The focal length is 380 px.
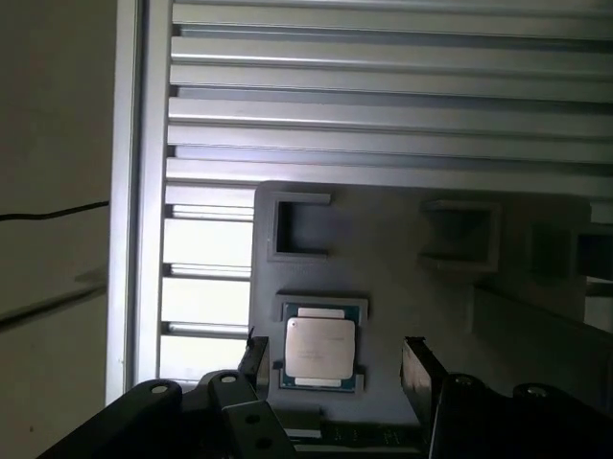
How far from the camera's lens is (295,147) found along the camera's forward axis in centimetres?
25.0

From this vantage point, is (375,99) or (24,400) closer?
(375,99)

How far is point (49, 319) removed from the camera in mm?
1118

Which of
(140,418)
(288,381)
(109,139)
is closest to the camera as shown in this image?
(140,418)

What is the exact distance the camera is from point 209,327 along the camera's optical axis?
10.06 inches

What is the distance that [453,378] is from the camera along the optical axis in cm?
10.8

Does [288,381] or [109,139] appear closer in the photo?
[288,381]

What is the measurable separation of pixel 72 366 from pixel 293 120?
1.21 metres

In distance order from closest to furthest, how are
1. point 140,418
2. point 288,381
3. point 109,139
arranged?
point 140,418 → point 288,381 → point 109,139

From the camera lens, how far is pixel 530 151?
0.25 m

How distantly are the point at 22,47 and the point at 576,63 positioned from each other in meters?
1.38

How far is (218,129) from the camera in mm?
251

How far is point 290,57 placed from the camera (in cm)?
24.9

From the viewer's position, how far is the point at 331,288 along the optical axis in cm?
24.4

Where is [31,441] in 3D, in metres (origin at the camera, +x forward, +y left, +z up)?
(1.136, 0.837, -0.645)

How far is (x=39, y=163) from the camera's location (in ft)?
3.64

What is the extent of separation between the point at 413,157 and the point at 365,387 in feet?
0.51

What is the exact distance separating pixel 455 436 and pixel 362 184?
183 mm

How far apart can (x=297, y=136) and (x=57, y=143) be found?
3.743 ft

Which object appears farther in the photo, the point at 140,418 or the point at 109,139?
the point at 109,139

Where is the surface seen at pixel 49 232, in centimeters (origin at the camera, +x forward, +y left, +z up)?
(111.4, 76.2, -0.8)

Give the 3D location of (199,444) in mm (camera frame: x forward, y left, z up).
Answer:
(101, 29, -58)

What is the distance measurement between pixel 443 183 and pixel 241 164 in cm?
13.3
